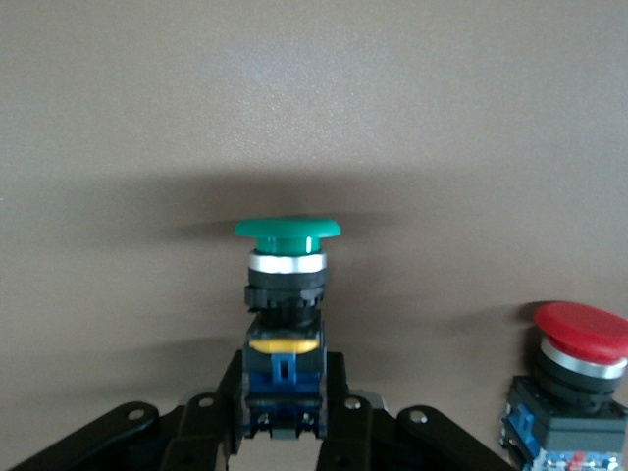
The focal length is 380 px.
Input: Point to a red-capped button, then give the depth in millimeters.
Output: 580,373, 148 mm
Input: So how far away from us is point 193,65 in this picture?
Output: ~144 mm.
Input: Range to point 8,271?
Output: ~159 mm.
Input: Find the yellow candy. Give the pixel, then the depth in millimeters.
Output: I'd need a view that shows the yellow candy, and this one doesn't.
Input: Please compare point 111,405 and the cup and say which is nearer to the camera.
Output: No cup in view, so I can't say.
